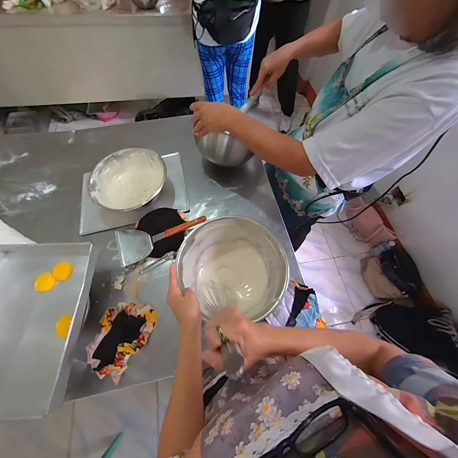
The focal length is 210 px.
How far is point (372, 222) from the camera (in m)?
1.428
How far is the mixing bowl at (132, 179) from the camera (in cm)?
67.6
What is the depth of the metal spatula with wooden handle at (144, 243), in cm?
63.9
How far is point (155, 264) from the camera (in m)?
0.611
